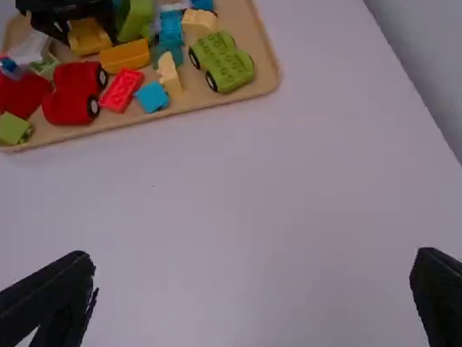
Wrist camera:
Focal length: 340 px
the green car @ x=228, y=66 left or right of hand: left
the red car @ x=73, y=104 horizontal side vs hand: left
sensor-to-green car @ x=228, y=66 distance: 0.436 metres
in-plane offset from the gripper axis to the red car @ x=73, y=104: 0.221 metres to the left, 0.061 metres down
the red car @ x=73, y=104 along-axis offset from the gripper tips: 0.318 metres
